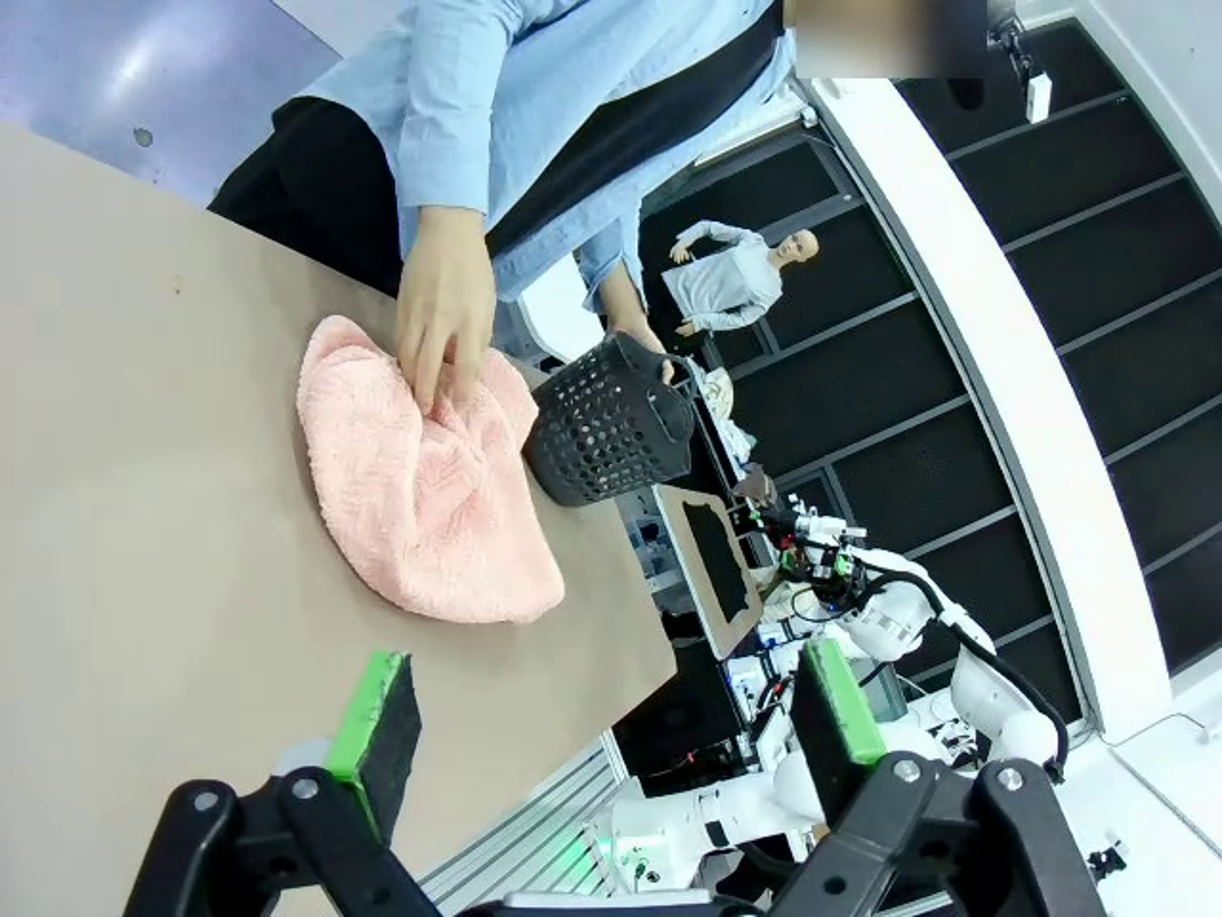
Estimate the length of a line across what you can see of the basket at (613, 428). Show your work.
True size ≈ 20.3 cm
Edges: (587, 354), (629, 489)
Size in pixels = sqrt((629 - 587)^2 + (489 - 354)^2) = 141 px
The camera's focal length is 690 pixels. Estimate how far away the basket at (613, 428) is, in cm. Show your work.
Depth = focal length * true size / size in pixels = 690 * 20.3 / 141 = 99.3 cm
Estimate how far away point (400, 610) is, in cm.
59.6
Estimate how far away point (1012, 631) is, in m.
4.314
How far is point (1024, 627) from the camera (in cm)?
427.6
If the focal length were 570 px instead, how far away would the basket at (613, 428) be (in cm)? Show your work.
Depth = focal length * true size / size in pixels = 570 * 20.3 / 141 = 82.1 cm
